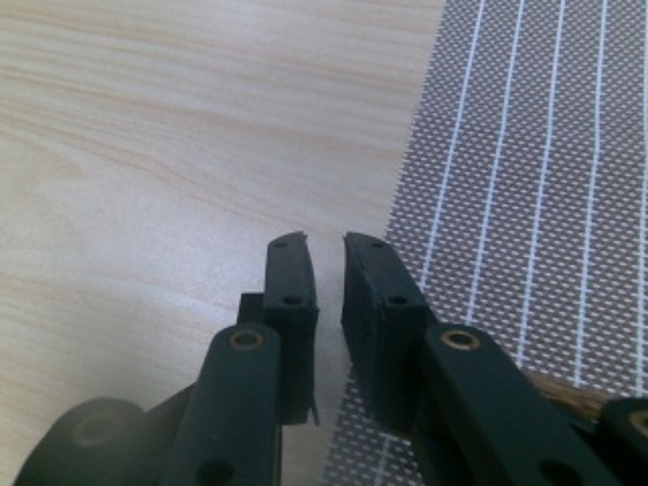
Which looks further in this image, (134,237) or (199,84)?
(199,84)

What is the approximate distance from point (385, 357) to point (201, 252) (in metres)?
0.069

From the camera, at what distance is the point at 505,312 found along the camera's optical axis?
0.376ft

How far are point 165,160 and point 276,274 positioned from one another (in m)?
0.075

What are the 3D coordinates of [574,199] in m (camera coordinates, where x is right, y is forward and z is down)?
(0.068, 0.127, -0.012)

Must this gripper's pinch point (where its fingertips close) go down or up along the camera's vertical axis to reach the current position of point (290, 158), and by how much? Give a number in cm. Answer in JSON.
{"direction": "up", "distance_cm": 3.2}

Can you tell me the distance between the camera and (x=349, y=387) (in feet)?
0.356

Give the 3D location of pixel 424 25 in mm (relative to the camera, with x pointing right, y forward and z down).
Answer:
(35, 156, -76)

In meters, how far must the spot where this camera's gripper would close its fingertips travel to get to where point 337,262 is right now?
0.007

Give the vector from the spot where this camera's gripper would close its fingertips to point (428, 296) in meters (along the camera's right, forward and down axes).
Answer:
(0.028, 0.004, 0.007)

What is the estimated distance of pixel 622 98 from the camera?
140 mm

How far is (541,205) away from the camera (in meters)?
0.126

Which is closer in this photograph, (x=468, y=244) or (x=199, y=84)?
(x=468, y=244)

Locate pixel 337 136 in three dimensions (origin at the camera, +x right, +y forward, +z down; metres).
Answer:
(0.004, 0.139, -0.033)

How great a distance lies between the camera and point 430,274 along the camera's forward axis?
119 millimetres

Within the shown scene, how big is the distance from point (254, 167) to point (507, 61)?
0.293ft

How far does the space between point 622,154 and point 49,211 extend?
17.1 centimetres

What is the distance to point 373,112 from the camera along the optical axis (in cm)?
14.2

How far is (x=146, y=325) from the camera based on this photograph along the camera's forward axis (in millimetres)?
116

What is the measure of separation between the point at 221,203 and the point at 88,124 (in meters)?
0.059

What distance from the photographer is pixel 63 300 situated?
0.119 meters

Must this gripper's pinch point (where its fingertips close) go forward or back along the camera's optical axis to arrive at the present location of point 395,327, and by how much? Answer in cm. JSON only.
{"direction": "back", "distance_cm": 3.8}

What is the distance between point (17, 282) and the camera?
12.2cm

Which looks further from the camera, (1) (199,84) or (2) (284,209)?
(1) (199,84)

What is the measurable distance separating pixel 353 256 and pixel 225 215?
0.174 ft
